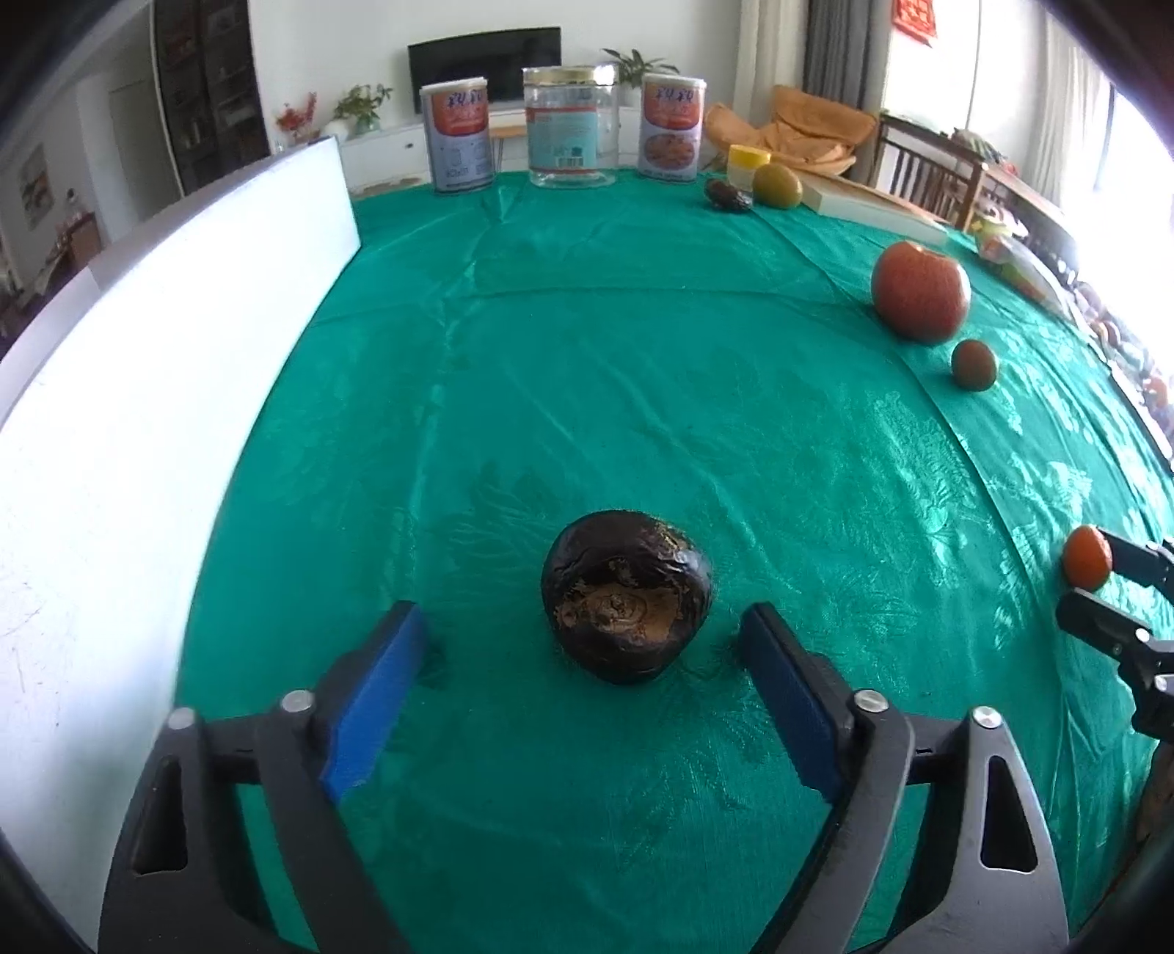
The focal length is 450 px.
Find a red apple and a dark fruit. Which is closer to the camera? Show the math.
Red apple: at (919, 286), depth ~ 18.6 cm
Dark fruit: at (625, 584), depth ~ 10.0 cm
Compare the depths: 10.0 < 18.6
Closer to the camera: dark fruit
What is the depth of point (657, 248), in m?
0.269
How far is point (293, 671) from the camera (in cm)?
10.7
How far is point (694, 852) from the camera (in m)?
0.081
